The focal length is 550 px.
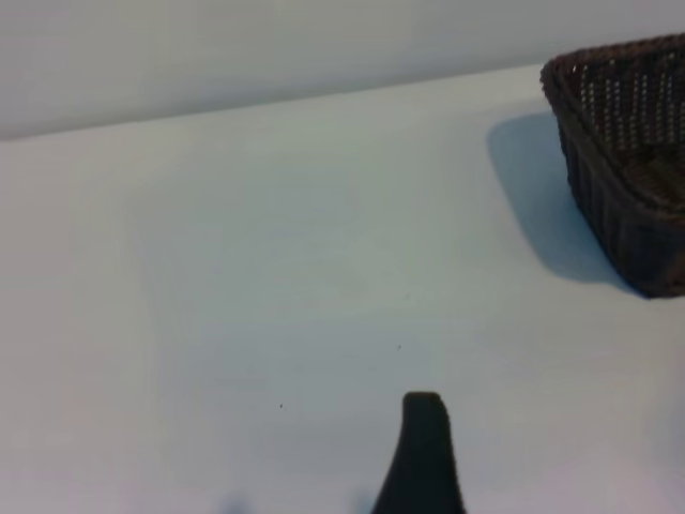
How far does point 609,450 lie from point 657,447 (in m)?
0.02

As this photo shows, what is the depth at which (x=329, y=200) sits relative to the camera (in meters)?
0.33

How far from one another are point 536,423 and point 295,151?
227 millimetres

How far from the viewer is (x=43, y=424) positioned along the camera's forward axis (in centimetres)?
23.6

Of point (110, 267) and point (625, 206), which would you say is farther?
point (110, 267)

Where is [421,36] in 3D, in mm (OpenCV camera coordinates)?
(54, -155, 418)

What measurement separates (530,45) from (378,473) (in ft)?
1.16

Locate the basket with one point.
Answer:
(633, 171)

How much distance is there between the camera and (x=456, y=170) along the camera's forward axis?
0.34 m

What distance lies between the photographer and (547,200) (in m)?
0.31

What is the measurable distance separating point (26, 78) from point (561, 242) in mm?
374

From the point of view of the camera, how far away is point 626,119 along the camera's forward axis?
32.0cm

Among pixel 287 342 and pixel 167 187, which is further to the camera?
pixel 167 187

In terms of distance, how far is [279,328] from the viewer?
10.42 inches

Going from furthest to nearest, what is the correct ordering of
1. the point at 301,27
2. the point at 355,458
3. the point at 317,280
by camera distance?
the point at 301,27 > the point at 317,280 > the point at 355,458

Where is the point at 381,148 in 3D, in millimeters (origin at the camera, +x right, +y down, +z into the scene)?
(21, -62, 365)

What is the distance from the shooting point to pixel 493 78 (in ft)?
1.39

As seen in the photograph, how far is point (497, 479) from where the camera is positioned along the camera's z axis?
0.21m
